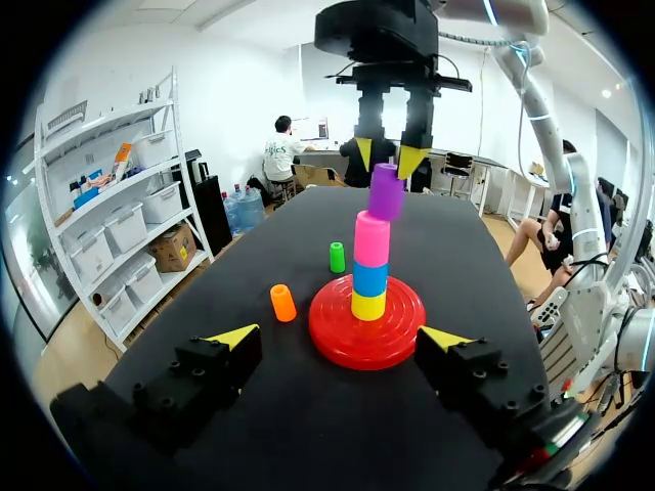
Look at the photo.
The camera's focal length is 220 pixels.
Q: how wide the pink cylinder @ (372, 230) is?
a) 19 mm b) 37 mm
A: b) 37 mm
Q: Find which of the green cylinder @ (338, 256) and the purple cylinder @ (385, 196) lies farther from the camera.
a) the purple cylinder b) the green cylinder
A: b) the green cylinder
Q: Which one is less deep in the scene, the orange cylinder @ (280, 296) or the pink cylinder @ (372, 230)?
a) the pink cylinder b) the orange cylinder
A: a) the pink cylinder
